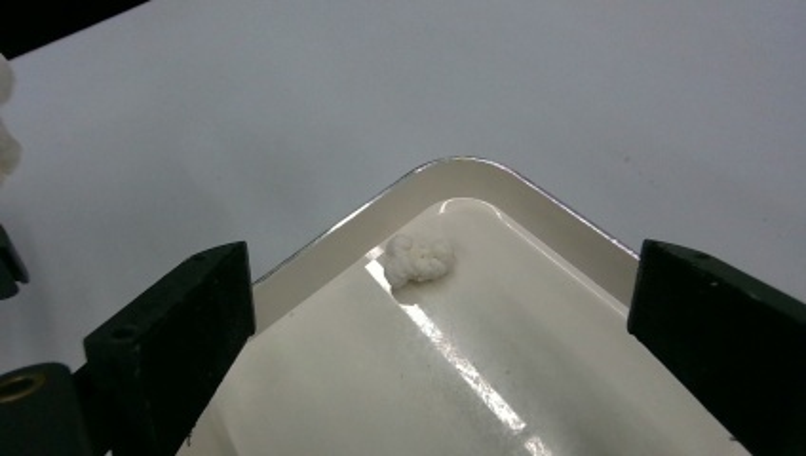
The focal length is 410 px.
What gripper opening do I need for the white cotton wad at pixel column 419, row 261? Answer in a sentence.
The breadth of the white cotton wad at pixel column 419, row 261 is about 1.6 cm.
Tell me how long the white cotton wad at pixel column 419, row 261 is, end to end. Answer in a sentence.
Lengthwise, the white cotton wad at pixel column 419, row 261 comes in at around 2.5 cm.
Can you tell how far the white tray is from the camera? Answer in a sentence.
Looking through the camera, the white tray is about 13.6 cm away.
Guess how far the white cotton wad at pixel column 419, row 261 is from the lens. Answer in a sentence.
Relative to the camera, the white cotton wad at pixel column 419, row 261 sits at a depth of 14.8 cm.
